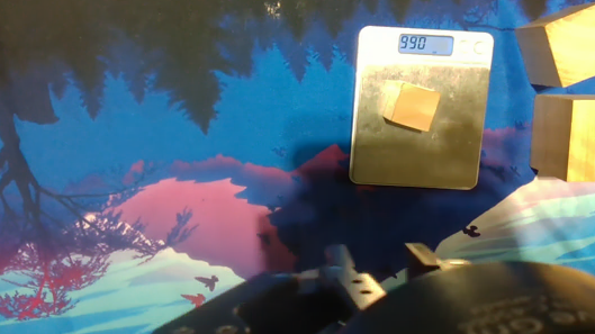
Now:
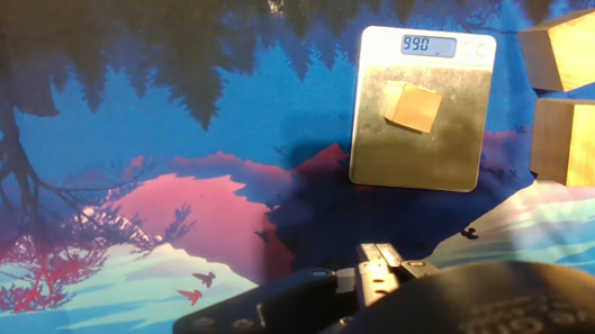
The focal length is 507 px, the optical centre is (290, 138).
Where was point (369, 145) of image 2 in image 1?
[368, 145]
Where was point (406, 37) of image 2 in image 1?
[403, 36]
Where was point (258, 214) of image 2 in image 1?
[259, 216]
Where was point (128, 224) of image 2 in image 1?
[130, 229]
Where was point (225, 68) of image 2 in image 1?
[223, 71]
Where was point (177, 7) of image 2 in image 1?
[173, 11]
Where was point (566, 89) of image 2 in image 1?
[564, 84]
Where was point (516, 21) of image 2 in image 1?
[513, 18]
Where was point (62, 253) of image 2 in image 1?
[65, 260]
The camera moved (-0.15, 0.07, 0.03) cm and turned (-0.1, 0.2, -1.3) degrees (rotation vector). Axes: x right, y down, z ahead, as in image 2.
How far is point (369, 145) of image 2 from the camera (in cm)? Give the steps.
Same point in image 1: (368, 145)
Lens distortion: small
With the camera's turn undone = (368, 145) rotated by (0.1, -0.2, 1.3) degrees = (366, 146)
Parallax in x = 366 - 369 = -3 px, too small to triangulate
Depth ≈ 41.3 cm
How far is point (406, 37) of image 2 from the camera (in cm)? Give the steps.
Same point in image 1: (403, 36)
Lens distortion: small
With the camera's turn undone = (403, 36) rotated by (0.1, -0.2, 1.3) degrees = (403, 38)
Parallax in x = 403 - 406 = -3 px, too small to triangulate
Depth ≈ 40.0 cm
